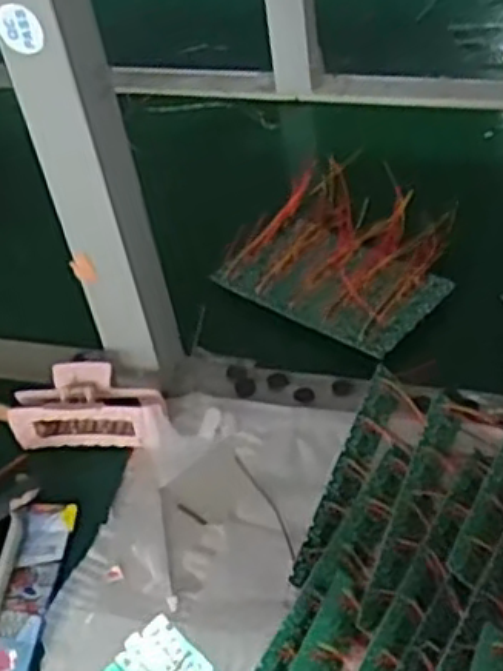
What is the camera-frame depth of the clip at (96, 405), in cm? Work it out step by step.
Opposite edges: (6, 410), (166, 408)
Real size parallel to the image plane ≈ 11.1 cm
Size in the image = √((166 - 6)² + (410 - 408)²) = 160 px
Focal length ≈ 920 px
Depth = focal length × real size / size in the image = 920 × 11.1 / 160 = 63.8 cm
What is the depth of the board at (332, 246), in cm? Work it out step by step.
Opposite edges: (261, 220), (439, 304)
Real size parallel to the image plane ≈ 16.3 cm
Size in the image = √((439 - 261)² + (304 - 220)²) = 197 px
Depth = focal length × real size / size in the image = 920 × 16.3 / 197 = 76.1 cm
